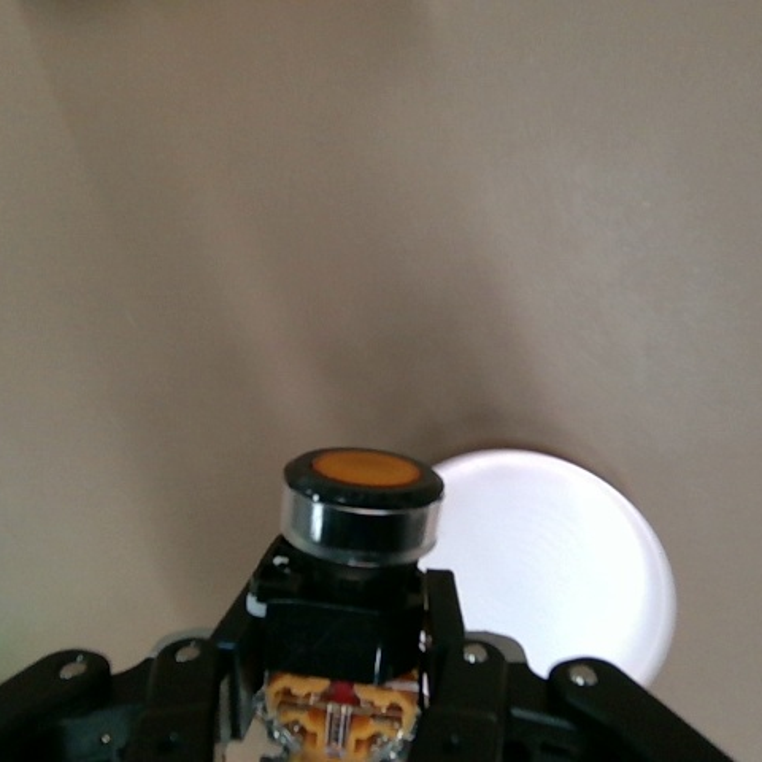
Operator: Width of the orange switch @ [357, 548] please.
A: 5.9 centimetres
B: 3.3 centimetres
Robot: B
